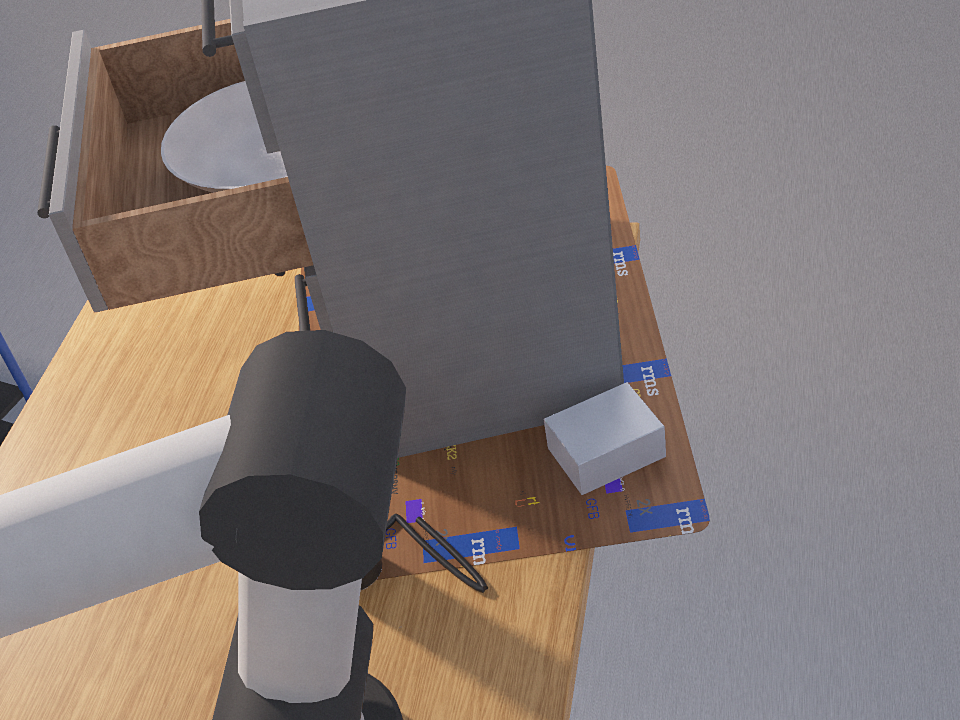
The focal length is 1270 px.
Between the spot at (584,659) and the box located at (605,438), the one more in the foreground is the box located at (605,438).
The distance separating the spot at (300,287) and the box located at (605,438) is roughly 15.2 in.
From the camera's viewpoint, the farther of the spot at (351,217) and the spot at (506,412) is the spot at (506,412).
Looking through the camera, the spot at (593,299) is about 45.4 in away.
